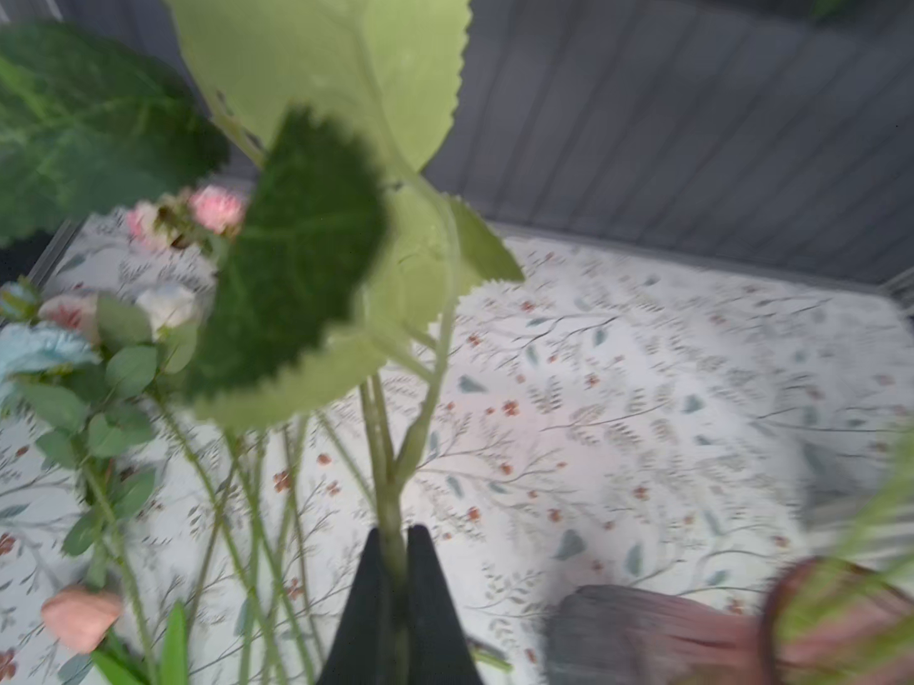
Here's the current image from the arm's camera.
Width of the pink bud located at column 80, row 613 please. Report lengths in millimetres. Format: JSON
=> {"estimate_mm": 42}
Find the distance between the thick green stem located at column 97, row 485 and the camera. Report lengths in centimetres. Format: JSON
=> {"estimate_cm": 32.1}
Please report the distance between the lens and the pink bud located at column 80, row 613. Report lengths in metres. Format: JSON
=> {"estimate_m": 0.283}
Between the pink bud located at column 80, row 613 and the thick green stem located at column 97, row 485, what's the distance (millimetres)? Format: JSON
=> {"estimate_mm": 77}
